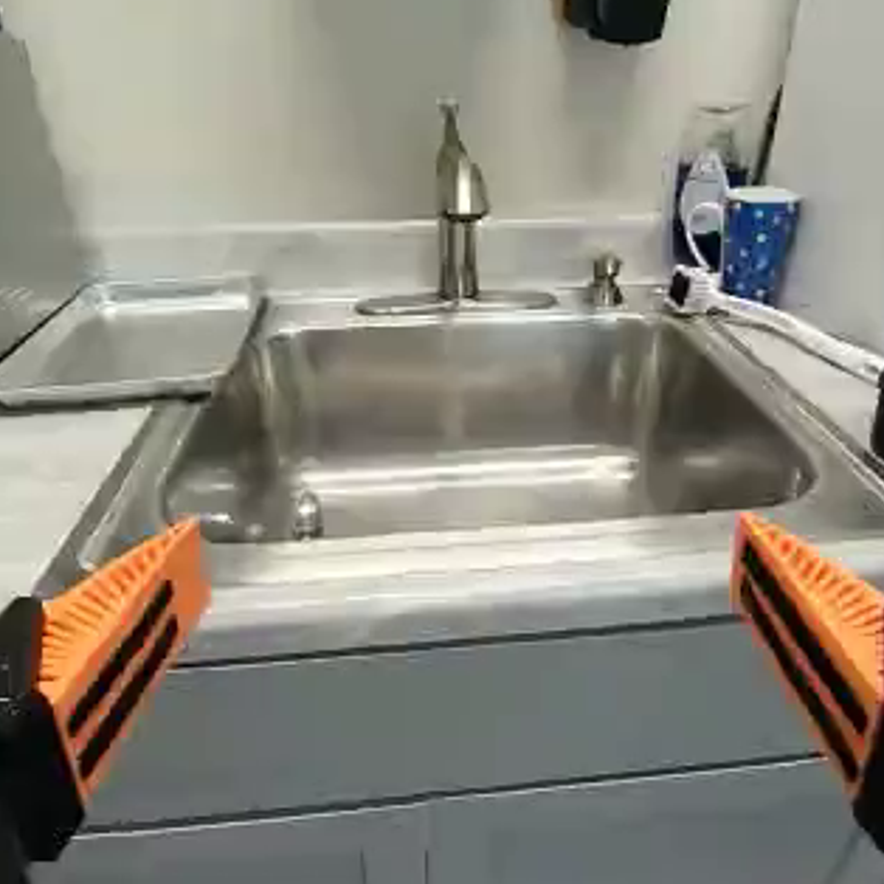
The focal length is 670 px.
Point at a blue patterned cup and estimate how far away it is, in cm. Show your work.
Location: (758, 212)
Edge pixels: (741, 298), (766, 188)
Size in the image = sqrt((766 - 741)^2 + (298 - 188)^2) = 113 px
Physical size: about 13.3 cm
Depth = focal length * physical size / size in the image = 670 * 13.3 / 113 = 78.9 cm
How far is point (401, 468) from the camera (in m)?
0.882
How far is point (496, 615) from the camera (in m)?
0.434
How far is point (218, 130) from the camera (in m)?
0.861
